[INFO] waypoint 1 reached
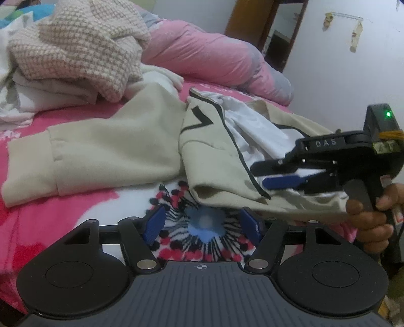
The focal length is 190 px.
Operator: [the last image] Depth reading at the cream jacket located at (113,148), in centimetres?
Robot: around 21.4 centimeters
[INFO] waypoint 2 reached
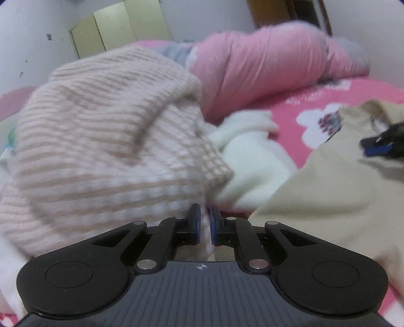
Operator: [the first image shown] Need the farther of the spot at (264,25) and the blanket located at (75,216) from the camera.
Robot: the spot at (264,25)
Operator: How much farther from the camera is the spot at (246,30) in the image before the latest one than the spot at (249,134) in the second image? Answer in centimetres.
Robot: 173.4 centimeters
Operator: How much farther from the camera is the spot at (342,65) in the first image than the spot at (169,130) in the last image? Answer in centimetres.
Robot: 100.9 centimeters
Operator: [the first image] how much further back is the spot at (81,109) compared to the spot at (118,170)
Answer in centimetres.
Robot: around 12.4 centimeters
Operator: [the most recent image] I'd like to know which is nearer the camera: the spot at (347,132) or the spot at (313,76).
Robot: the spot at (347,132)
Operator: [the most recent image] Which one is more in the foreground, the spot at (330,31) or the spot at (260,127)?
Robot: the spot at (260,127)
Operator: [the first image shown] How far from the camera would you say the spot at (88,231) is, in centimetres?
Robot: around 8.3 centimeters
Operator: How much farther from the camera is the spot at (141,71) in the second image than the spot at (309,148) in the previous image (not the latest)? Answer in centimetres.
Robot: 9.4 centimeters
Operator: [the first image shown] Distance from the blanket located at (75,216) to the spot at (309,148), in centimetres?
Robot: around 22.7 centimeters
